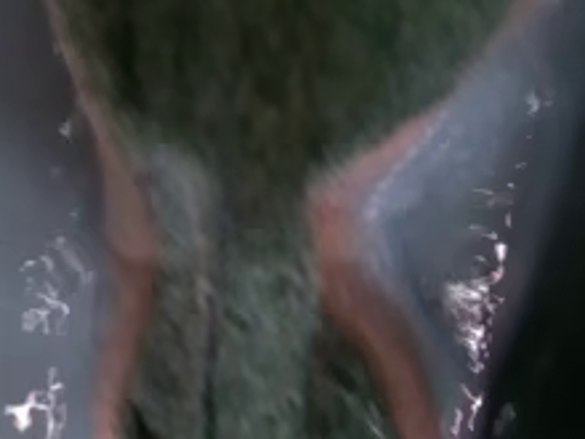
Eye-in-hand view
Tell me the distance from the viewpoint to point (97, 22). ~0.109 m
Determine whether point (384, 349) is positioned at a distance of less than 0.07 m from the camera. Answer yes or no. No
